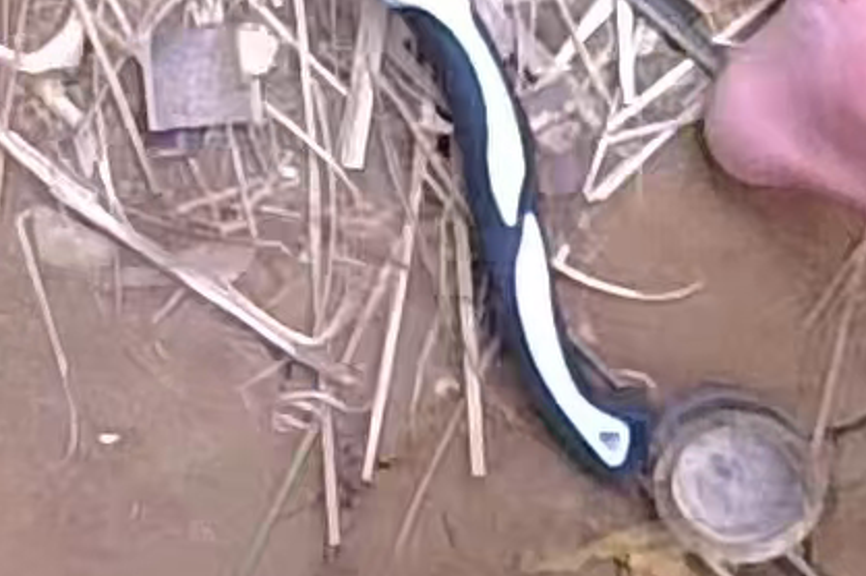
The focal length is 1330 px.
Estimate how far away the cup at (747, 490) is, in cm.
66.9
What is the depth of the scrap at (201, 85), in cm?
64.6
